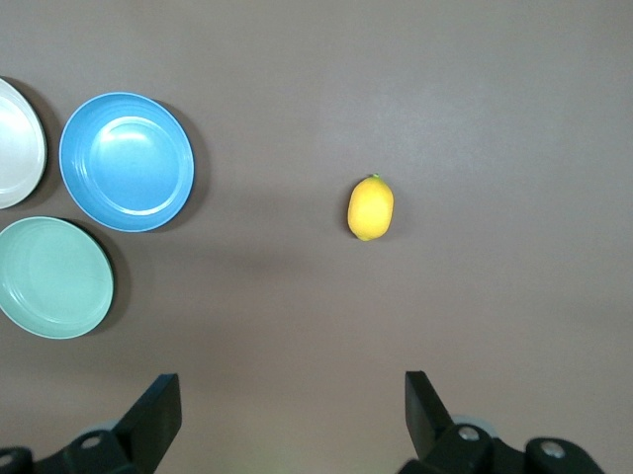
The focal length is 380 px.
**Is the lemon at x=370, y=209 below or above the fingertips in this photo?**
above

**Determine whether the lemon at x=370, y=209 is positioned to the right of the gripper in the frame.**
yes

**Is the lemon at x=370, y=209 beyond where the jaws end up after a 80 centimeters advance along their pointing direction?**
no

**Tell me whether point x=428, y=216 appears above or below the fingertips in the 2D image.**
above

